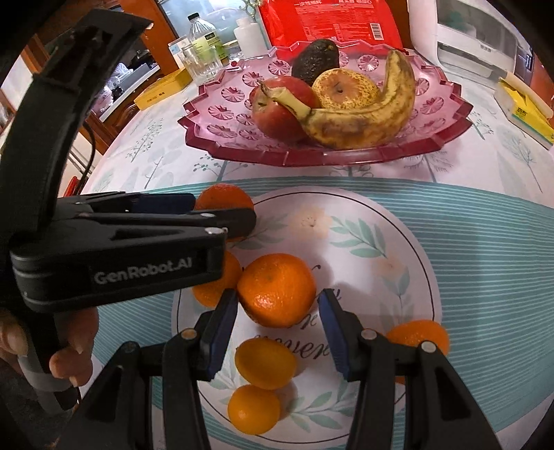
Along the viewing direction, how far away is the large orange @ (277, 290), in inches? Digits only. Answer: 4.3
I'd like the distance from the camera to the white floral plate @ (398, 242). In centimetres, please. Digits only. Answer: 13.4
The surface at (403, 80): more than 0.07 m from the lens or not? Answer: yes
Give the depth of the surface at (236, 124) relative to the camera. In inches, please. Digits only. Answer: 7.5
